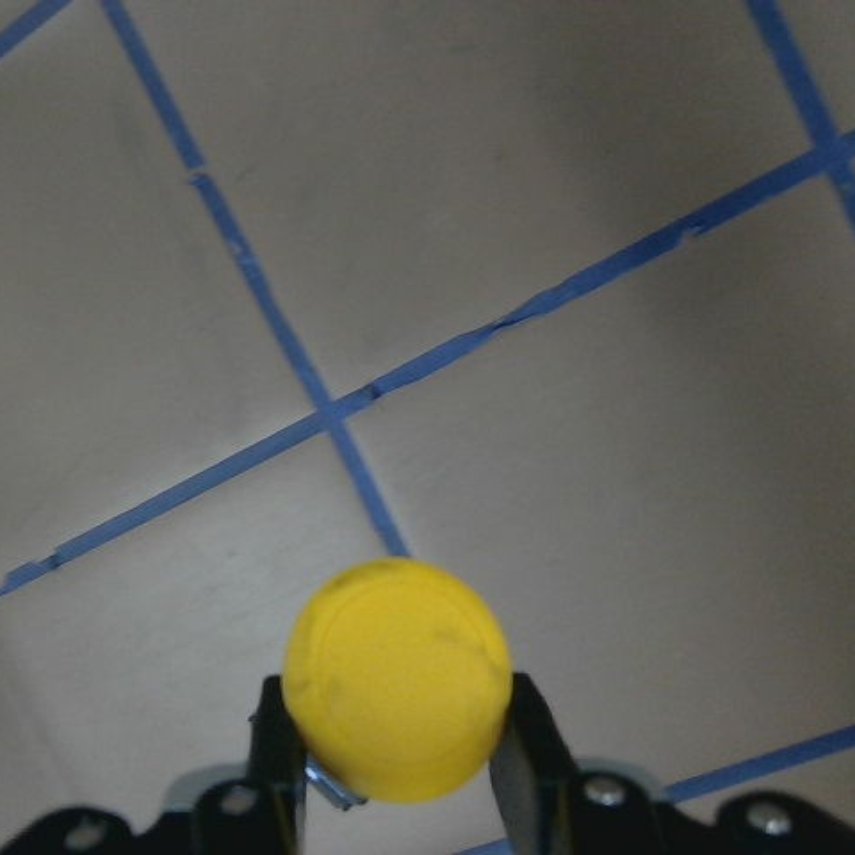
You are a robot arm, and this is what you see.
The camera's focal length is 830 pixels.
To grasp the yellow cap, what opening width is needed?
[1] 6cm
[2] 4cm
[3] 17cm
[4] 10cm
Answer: 2
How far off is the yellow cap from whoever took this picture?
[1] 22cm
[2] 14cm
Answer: 2
